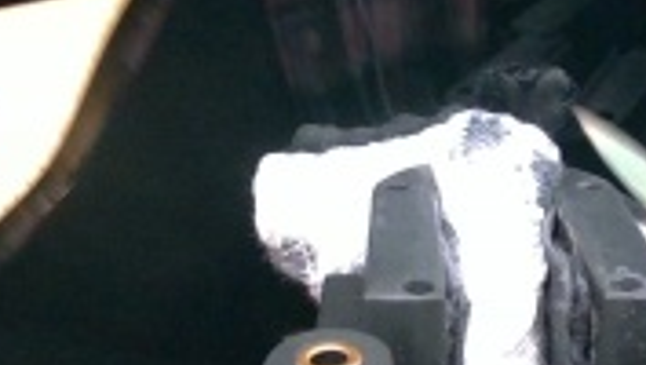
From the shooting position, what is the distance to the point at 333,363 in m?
0.07

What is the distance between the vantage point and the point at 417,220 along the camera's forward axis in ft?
0.29

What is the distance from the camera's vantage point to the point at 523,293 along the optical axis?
0.09m

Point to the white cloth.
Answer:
(479, 191)

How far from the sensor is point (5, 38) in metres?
0.49

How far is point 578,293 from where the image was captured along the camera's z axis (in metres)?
0.08

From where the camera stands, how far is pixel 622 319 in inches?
2.82

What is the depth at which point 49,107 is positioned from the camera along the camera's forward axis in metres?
0.44

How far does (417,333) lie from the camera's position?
0.243 feet
